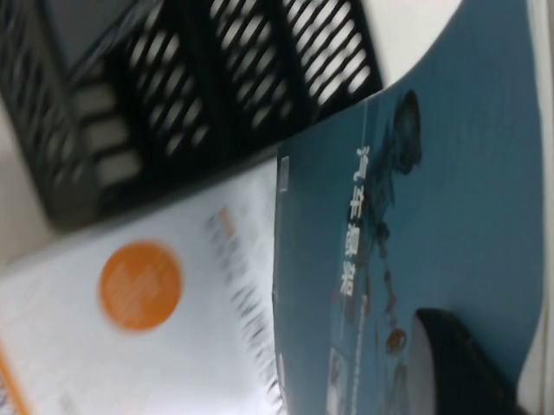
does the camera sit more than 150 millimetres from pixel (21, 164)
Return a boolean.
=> True
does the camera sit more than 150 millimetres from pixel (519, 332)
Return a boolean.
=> False
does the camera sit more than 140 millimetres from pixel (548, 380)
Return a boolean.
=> False
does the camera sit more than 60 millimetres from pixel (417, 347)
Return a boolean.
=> True
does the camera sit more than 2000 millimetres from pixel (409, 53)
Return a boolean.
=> False
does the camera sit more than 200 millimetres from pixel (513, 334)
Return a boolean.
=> False
